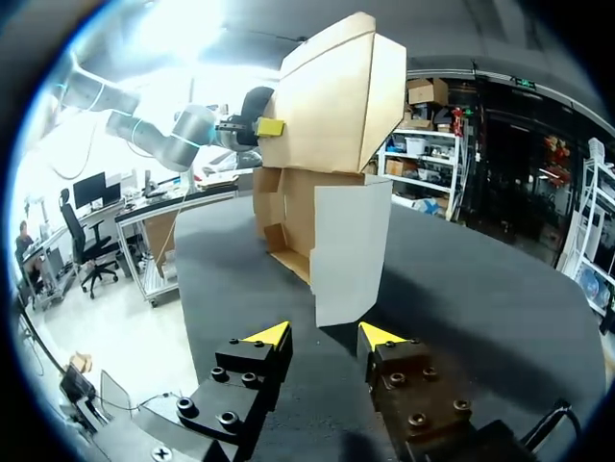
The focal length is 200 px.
Between the box at x=332, y=107 and pixel x=435, y=212, what's the distance? In feet, please. Roughly is fine. Reply in plain English.
The box at x=332, y=107 and pixel x=435, y=212 sit about 8 ft from each other.

Camera-to-pixel x=399, y=192 range? In feet, please. Roughly is fine. Reply in plain English.
In camera coordinates, pixel x=399, y=192 has a depth of 9 ft.

What distance is there between pixel x=399, y=192 and pixel x=414, y=162? In feet, please. Roughly is fine. Reply in plain English.
The real-world distance between pixel x=399, y=192 and pixel x=414, y=162 is approximately 2 ft.

The box at x=332, y=107: less than 1 ft from camera? Return a boolean.
true

What's the depth of pixel x=414, y=162 in this frame? In feet, please. Roughly is fine. Reply in plain English.
The camera is separated from pixel x=414, y=162 by 8 ft.

